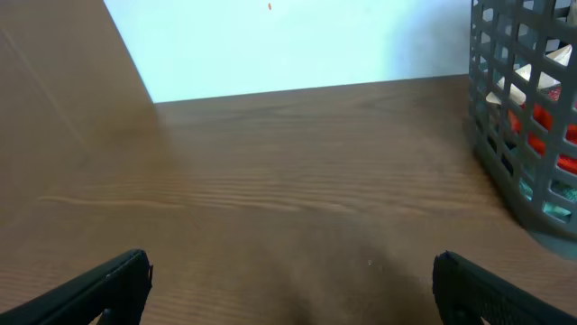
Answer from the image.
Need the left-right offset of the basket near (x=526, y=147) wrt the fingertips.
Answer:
186 millimetres to the right
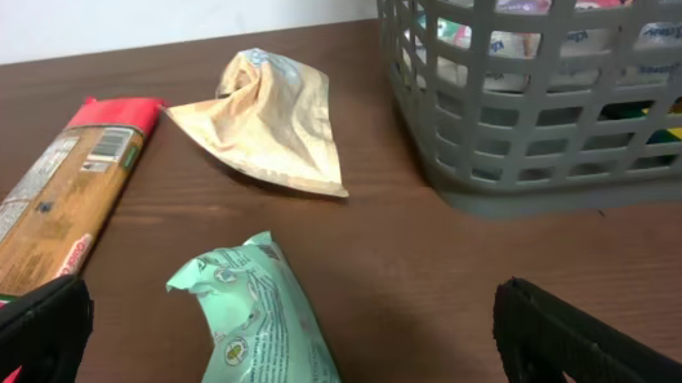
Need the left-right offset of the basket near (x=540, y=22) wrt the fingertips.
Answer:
116 millimetres to the right
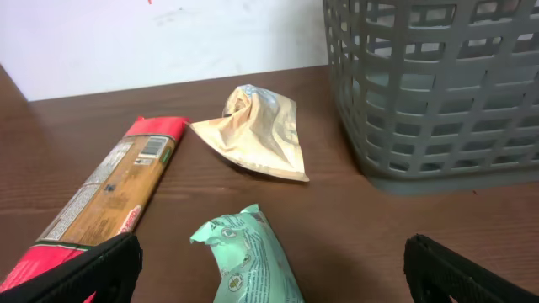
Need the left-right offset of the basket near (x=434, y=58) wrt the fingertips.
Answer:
116 millimetres to the right
